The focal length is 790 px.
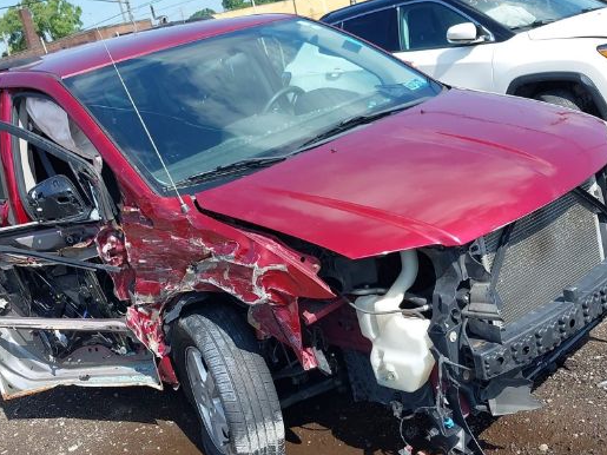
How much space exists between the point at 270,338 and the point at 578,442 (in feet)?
4.72

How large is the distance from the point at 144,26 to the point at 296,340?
3.52m

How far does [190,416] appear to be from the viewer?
14.8 ft

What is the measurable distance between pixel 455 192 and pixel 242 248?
86 centimetres

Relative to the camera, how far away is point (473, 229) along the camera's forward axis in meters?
2.84

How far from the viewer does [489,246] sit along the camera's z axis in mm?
3103

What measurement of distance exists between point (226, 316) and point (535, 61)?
14.5 ft

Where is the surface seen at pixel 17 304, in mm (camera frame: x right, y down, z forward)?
(-1790, 482, 4881)

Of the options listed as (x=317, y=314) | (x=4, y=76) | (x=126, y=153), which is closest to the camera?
(x=317, y=314)

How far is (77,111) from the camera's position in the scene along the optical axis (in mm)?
3952

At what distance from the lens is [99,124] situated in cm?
388

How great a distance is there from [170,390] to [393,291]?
2.35 m

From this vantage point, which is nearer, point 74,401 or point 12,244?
point 12,244

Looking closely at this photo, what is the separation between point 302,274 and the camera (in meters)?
3.03

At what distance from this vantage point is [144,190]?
3590mm

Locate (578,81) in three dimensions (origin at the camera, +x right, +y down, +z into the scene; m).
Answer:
(2.28, -1.21, 6.71)

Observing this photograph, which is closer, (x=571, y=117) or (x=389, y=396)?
(x=389, y=396)

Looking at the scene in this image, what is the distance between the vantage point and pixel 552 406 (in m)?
3.80

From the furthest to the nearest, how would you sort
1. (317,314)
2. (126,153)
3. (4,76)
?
(4,76), (126,153), (317,314)

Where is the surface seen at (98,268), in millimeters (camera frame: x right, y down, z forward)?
(-1018, 202, 3898)

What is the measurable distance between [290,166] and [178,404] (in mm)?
1890

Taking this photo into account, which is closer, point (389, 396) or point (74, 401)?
point (389, 396)

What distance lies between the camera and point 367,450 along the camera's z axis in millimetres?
3758
